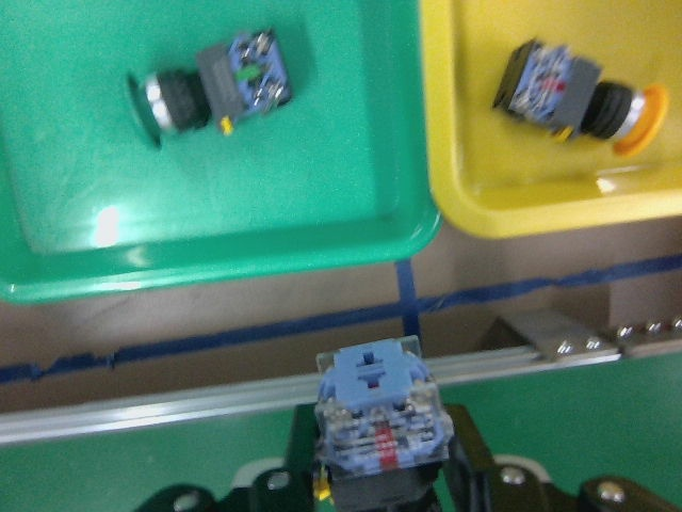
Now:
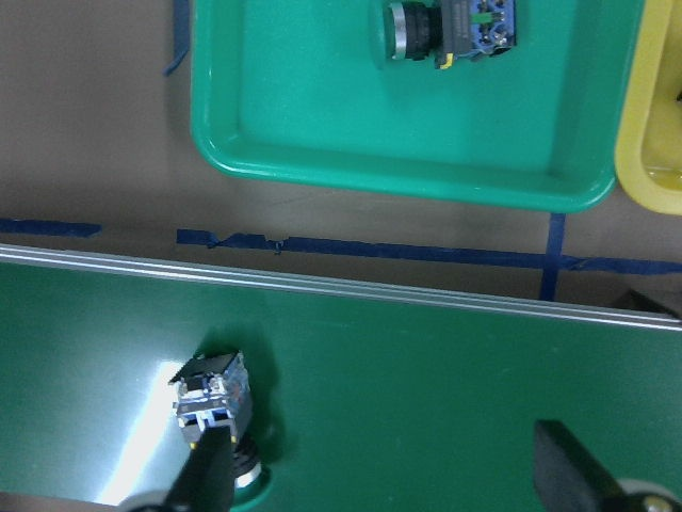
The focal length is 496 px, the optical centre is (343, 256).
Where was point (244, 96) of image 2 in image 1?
[21, 208]
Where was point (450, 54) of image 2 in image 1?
[225, 120]
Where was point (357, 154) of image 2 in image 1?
[166, 242]
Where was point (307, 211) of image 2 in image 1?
[129, 315]
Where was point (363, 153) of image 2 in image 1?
[174, 239]
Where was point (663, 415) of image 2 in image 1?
[549, 459]
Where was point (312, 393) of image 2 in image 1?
out of view
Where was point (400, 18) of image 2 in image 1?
[154, 93]
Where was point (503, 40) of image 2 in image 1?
[278, 91]
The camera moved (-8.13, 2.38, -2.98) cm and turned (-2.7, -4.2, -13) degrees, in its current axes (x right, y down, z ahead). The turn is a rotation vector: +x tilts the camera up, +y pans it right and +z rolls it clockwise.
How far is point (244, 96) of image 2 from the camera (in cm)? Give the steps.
Same point in image 1: (21, 208)
Lens distortion: small
With the camera's turn undone = (21, 208) rotated by (2.7, 4.2, 13) degrees = (88, 122)
Parallax in x = 88 - 244 = -156 px
Pixels from centre = 88 - 343 = -255 px
Depth = (focal length * move right - pixels from centre * move ahead) / parallax = (496 * (-8.13) - (-255) * (-2.98)) / (-156) = (-4032.48 - 759.9) / (-156) = -4792.38 / (-156) = 30.7 cm
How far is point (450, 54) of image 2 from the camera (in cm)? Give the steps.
Same point in image 1: (225, 120)
Lens distortion: small
With the camera's turn undone = (225, 120) rotated by (2.7, 4.2, 13) degrees = (297, 77)
Parallax in x = 297 - 450 = -153 px
Pixels from centre = 297 - 343 = -46 px
Depth = (focal length * move right - pixels from centre * move ahead) / parallax = (496 * (-8.13) - (-46) * (-2.98)) / (-153) = (-4032.48 - 137.08) / (-153) = -4169.56 / (-153) = 27.3 cm
